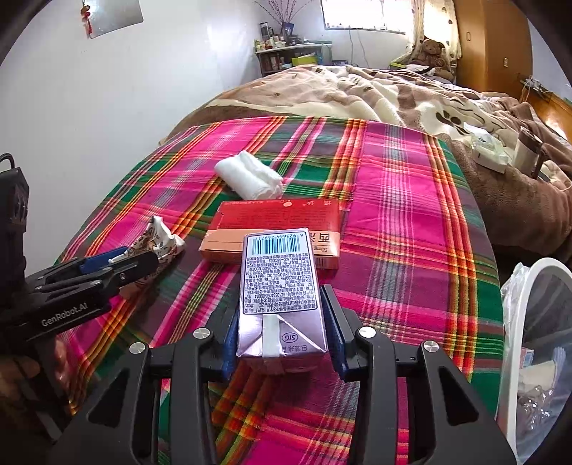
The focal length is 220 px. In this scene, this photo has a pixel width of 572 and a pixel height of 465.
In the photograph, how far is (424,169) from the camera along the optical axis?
218 millimetres

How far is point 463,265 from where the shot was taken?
0.134 metres

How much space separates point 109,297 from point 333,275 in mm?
152

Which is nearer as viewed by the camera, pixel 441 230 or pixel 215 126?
pixel 441 230

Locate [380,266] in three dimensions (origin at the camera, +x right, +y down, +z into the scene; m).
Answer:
(0.075, 0.022, 0.152)

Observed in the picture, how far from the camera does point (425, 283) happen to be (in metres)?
0.134

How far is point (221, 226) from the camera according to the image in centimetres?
18.2

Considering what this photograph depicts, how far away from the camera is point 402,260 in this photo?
151mm

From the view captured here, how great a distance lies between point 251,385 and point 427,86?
1.415 metres

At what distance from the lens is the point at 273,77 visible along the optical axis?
845 millimetres

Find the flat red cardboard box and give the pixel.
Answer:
(275, 225)

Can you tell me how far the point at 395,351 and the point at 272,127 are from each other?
14.24 inches

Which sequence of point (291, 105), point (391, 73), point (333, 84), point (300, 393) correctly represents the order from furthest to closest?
point (391, 73) → point (333, 84) → point (291, 105) → point (300, 393)

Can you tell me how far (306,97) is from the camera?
62.4 centimetres

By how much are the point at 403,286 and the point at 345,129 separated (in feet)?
0.862

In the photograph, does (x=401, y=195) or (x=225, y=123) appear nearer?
(x=401, y=195)

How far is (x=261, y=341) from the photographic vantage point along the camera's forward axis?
0.268ft

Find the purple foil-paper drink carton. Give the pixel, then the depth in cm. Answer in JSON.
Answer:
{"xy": [280, 286], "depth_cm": 9.8}

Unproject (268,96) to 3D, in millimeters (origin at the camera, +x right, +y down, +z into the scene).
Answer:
(-38, -458, 607)
